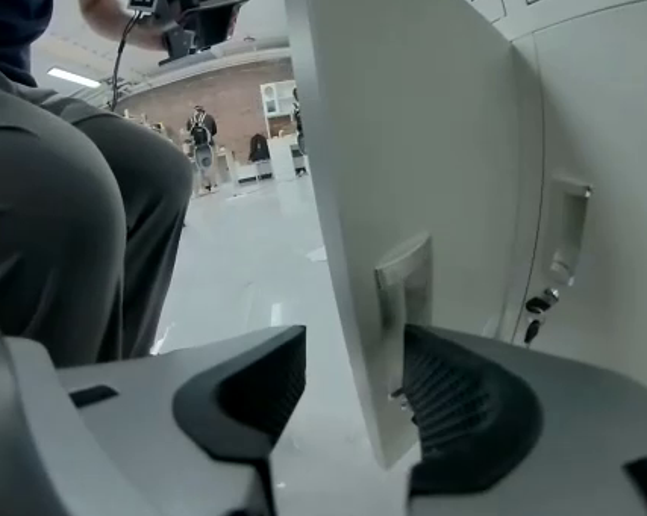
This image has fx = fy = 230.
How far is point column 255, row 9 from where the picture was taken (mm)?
Roughly 2220 mm
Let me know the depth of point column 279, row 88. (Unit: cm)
Roughly 371.4 cm
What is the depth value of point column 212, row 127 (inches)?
Roughly 142.0 in
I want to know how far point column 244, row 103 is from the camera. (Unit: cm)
Roughly 374.3 cm
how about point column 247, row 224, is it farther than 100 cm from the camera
Yes
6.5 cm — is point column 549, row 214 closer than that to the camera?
No
